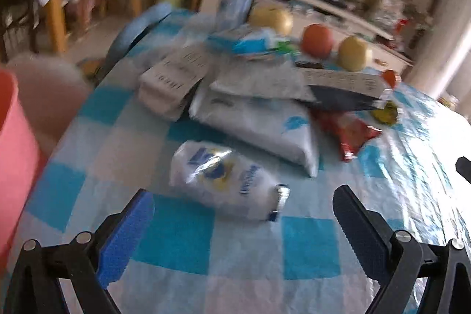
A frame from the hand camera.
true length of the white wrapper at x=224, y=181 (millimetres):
93
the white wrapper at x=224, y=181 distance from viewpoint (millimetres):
169
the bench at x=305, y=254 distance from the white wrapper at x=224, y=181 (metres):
0.091
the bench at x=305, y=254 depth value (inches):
6.2
